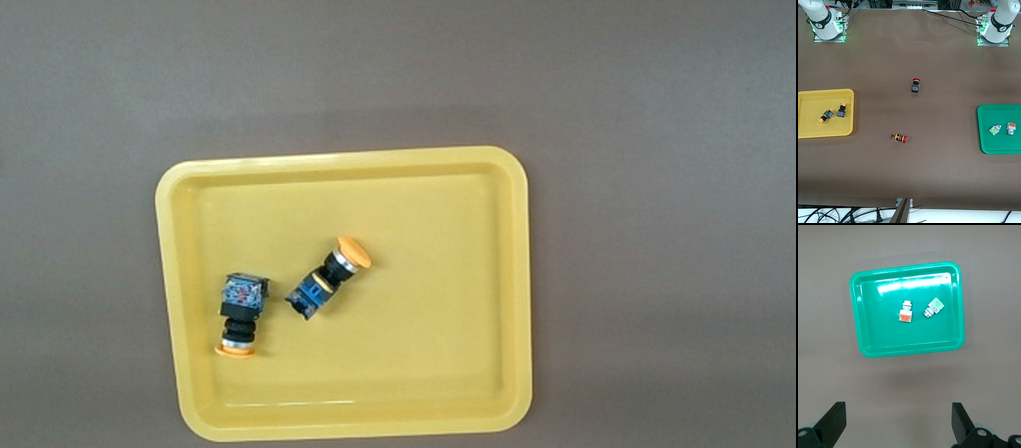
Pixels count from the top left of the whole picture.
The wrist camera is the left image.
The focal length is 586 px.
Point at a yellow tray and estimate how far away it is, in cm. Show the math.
Location: (445, 297)
Edges: (168, 302), (528, 287)
Size in the image = sqrt((528 - 168)^2 + (302 - 287)^2) = 360 px
Real size: about 33.2 cm
Distance from the camera = focal length * real size / size in the image = 586 * 33.2 / 360 = 54.0 cm
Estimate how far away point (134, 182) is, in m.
0.55
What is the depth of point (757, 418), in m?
0.57
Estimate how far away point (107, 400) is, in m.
0.58
